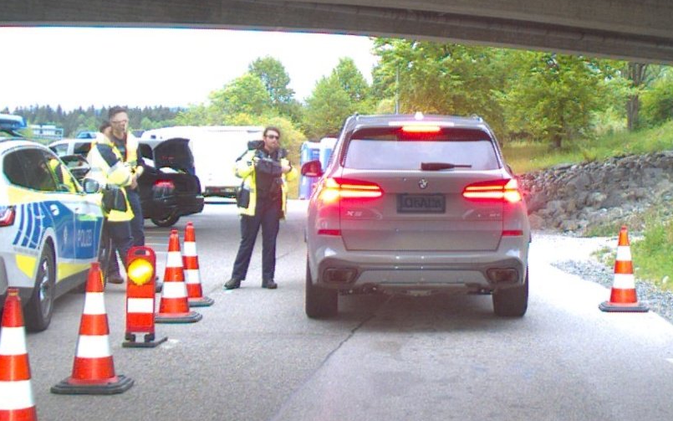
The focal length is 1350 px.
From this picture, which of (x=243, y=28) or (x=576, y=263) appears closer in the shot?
(x=576, y=263)

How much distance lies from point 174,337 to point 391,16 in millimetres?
24873

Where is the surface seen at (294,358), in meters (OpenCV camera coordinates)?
(-0.29, 1.01, 9.83)

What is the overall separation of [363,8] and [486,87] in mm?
18389

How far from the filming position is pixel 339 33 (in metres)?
35.4

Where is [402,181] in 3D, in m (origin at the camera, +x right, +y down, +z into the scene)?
(0.55, -0.23, 11.23)

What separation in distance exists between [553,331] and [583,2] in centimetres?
2200

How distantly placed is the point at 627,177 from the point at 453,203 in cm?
2417

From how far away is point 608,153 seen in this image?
43759mm

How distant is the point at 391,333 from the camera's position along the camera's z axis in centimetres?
1116

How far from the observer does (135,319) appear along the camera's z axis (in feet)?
34.2

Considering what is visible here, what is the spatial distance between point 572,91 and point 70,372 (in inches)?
1611

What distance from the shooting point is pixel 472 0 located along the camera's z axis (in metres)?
30.5

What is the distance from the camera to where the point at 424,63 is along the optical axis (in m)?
50.8

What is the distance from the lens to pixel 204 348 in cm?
1036

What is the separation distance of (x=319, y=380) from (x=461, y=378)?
93cm

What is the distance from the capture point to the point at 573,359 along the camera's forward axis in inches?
382

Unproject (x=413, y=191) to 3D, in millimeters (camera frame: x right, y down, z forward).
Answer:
(635, -153, 11195)

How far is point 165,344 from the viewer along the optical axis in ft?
34.8
